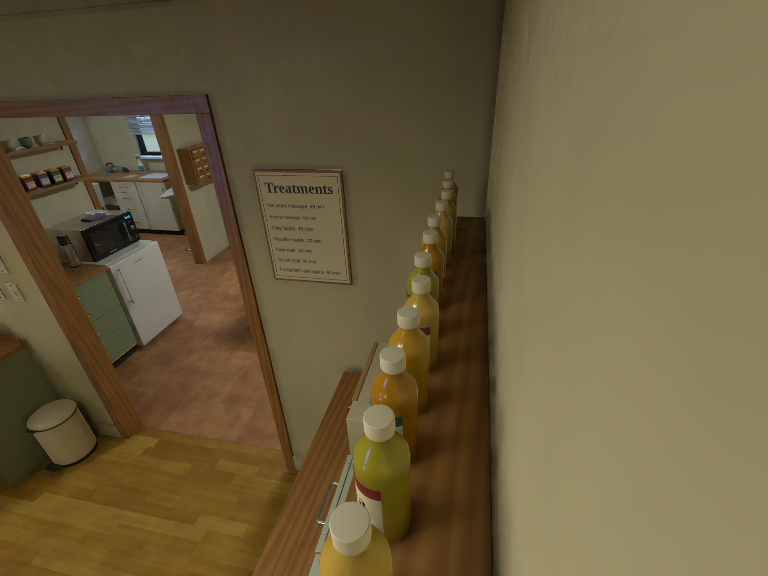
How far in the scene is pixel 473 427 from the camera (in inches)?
21.03

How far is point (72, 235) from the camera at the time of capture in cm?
307.3

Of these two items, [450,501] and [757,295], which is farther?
[450,501]

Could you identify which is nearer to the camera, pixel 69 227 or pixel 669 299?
pixel 669 299

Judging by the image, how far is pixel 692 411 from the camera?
0.274 feet

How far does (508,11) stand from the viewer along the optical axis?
88.2 cm

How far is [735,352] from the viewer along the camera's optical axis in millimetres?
72

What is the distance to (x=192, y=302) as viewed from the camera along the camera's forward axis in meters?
4.246

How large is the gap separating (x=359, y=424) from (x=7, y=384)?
239.1cm

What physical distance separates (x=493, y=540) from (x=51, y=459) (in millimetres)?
3159

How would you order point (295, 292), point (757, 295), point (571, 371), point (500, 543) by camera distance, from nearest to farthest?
point (757, 295) < point (571, 371) < point (500, 543) < point (295, 292)

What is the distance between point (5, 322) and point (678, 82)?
325.4 cm

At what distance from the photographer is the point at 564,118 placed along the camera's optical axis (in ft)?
0.750

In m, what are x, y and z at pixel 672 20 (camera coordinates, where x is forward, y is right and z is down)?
(0.106, 0.079, -0.073)

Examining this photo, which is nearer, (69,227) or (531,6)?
(531,6)

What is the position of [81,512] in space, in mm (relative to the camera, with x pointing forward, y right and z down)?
(2226, -1744, 1295)

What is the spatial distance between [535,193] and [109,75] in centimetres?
174.2

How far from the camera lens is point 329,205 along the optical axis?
1.480 m

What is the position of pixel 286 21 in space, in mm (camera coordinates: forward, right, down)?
(1215, -307, -839)

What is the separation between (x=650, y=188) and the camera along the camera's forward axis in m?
0.111

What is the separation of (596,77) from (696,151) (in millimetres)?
105

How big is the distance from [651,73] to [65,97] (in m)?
2.039

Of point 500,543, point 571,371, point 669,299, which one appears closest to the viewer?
point 669,299
